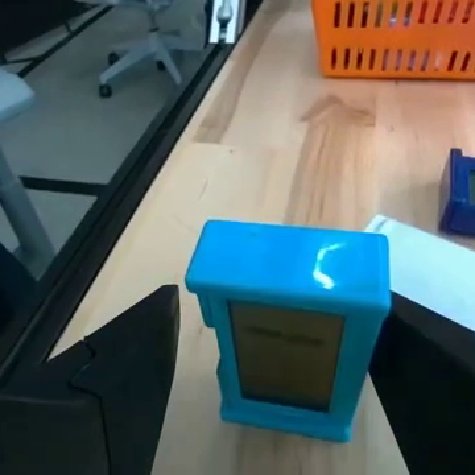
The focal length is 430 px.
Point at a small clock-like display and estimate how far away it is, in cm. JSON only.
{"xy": [286, 341], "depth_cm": 8.3}
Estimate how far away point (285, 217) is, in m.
0.174
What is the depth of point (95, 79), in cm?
211.3
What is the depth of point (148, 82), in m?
2.040
